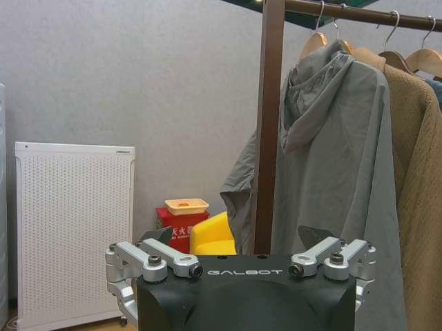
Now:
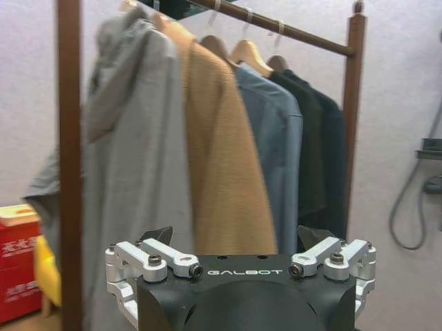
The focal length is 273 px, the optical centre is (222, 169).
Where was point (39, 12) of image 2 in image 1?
[103, 24]
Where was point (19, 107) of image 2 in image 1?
[84, 114]
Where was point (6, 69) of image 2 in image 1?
[74, 79]
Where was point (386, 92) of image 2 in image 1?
out of view
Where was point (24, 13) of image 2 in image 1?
[90, 25]
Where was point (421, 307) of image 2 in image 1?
out of view
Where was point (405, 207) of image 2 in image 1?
out of view
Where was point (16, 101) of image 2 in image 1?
[81, 109]
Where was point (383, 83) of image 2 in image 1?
out of view
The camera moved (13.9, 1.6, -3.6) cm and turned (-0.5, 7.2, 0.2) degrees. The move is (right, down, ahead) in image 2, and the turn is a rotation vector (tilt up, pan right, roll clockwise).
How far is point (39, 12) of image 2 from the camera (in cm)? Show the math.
Same point in image 1: (103, 24)
Lens distortion: small
Without the rotation = (103, 24) rotated by (0.5, -7.2, -0.2) degrees = (58, 12)
Shift in x = 58 − 39 = 19 px
Pixels from centre = 58 − 222 = -164 px
Depth = (focal length × move right − pixels from centre × move ahead) ÷ shift = (273 × 13.9 − (-164) × (-3.6)) ÷ 19 = (3794.7 − 590.4) ÷ 19 = 3204.3 ÷ 19 = 168.6 cm
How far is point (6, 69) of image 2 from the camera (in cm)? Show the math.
Same point in image 1: (74, 79)
Lens distortion: small
Without the rotation = (74, 79) rotated by (0.5, -7.2, -0.2) degrees = (25, 69)
Shift in x = 25 − 6 = 19 px
Pixels from centre = 25 − 222 = -197 px
Depth = (focal length × move right − pixels from centre × move ahead) ÷ shift = (273 × 13.9 − (-197) × (-3.6)) ÷ 19 = (3794.7 − 709.2) ÷ 19 = 3085.5 ÷ 19 = 162.4 cm
